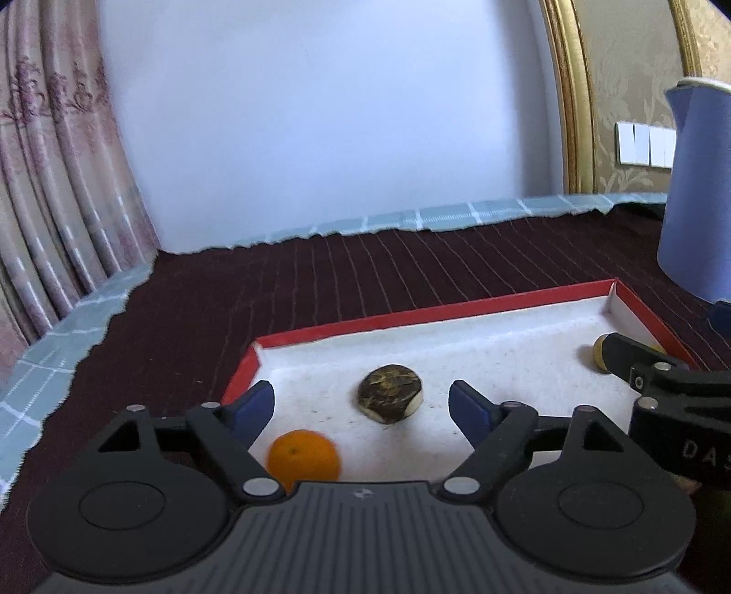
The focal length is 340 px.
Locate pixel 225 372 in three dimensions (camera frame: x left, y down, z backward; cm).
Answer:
(12.6, 6.3, -29.1)

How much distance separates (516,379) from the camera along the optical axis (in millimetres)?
218

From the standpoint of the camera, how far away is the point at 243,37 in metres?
0.615

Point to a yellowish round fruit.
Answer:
(597, 357)

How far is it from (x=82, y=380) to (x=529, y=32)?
1.004m

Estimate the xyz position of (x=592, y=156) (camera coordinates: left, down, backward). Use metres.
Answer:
(-0.468, -0.300, -0.531)

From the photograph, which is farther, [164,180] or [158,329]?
[164,180]

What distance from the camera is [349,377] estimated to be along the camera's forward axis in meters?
0.257

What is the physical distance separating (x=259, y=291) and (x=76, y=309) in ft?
1.675

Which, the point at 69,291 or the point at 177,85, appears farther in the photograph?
the point at 177,85

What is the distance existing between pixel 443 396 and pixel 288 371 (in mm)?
125

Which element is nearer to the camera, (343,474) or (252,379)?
(343,474)

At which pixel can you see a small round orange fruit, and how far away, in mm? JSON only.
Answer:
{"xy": [303, 459], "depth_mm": 168}

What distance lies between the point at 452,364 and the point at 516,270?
0.520 ft

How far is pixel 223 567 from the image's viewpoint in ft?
0.125

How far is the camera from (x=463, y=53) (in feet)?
1.857

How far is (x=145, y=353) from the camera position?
13.54 inches

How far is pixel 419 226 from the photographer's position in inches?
19.75

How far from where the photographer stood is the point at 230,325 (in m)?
0.360
